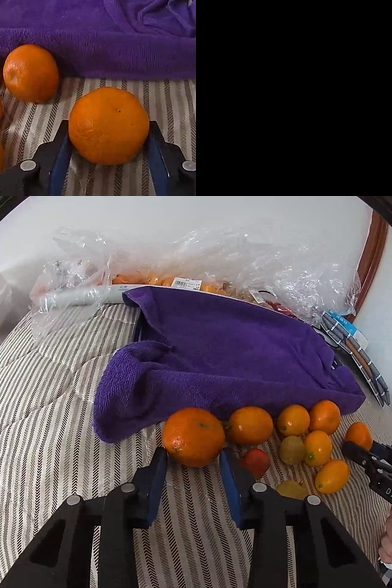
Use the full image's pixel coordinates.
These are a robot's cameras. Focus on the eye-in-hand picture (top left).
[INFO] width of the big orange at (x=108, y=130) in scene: 4.1 cm
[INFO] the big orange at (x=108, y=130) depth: 9.6 cm
